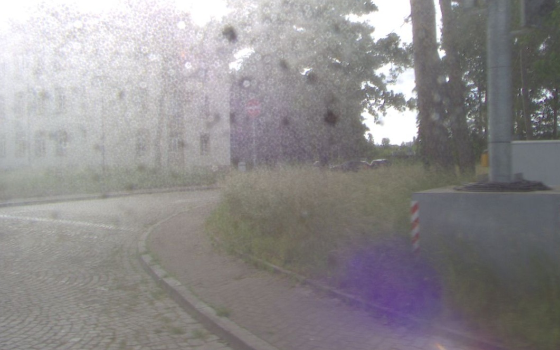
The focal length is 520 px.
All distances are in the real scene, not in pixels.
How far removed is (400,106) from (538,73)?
7.54 m

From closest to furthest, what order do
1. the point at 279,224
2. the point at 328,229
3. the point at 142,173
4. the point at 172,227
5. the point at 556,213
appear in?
the point at 556,213
the point at 328,229
the point at 279,224
the point at 172,227
the point at 142,173

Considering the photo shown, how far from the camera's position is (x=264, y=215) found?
844cm

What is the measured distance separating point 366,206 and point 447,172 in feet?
14.7

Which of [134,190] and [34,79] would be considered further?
[34,79]

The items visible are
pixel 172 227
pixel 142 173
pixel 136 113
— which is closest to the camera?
pixel 172 227

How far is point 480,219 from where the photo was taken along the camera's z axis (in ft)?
15.5

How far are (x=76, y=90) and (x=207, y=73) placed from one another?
13.8 metres

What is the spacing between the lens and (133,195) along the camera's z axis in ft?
78.8

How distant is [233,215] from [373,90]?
12391 millimetres

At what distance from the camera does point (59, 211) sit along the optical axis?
16217mm

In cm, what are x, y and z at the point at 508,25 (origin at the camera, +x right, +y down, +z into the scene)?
(227, -142, 508)

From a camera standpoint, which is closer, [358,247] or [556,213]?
[556,213]

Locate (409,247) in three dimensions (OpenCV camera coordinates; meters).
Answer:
(1.23, 0.66, 4.92)

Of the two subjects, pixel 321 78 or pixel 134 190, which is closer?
pixel 321 78

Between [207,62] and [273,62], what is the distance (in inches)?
1361

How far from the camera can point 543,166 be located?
6.89 metres

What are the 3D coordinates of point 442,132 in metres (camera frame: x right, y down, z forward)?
(3.65, -0.91, 11.53)

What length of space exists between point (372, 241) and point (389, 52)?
642 inches

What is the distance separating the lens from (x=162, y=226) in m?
12.1

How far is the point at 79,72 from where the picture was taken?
4313 cm

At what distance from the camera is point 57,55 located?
146ft

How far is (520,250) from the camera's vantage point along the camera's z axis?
4.45 meters
